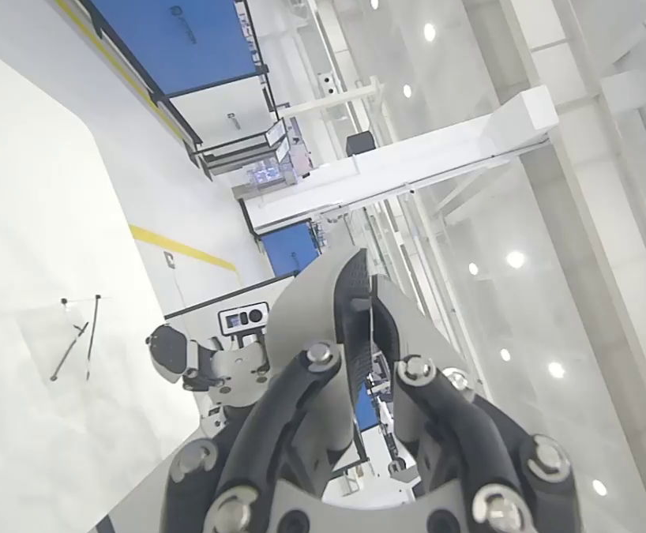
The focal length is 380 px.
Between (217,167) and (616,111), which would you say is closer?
(616,111)

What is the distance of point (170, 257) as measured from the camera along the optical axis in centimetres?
225.0

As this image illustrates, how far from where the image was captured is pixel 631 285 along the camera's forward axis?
2197 mm

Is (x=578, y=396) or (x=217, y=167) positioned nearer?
(x=578, y=396)

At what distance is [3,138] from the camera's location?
46.9cm

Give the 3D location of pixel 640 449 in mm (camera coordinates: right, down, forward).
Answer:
(2533, 1464, 2555)

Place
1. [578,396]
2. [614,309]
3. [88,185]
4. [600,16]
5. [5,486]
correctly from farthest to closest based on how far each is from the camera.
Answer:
[578,396]
[614,309]
[600,16]
[88,185]
[5,486]

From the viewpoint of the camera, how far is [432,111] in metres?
3.635

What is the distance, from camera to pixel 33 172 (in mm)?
505

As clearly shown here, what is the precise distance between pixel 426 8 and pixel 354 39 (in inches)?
53.63

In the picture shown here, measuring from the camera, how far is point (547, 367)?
10.661 feet

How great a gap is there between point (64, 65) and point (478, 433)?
2.344m

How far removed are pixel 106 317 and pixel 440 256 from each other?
4330mm

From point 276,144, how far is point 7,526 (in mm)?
3810

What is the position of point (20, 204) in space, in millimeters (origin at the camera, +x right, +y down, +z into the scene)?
(-357, -74, 465)

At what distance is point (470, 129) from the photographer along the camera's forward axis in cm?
284.2

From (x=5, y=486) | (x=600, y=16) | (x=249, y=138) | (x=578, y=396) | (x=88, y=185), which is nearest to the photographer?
(x=5, y=486)

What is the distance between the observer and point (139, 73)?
2692 mm

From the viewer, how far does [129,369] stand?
55.7 centimetres

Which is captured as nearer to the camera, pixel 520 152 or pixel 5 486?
pixel 5 486

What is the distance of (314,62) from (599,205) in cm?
350.7

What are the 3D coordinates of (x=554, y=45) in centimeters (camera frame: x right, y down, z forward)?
(158.9, -152.6, 233.9)

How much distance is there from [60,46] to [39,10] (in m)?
0.149
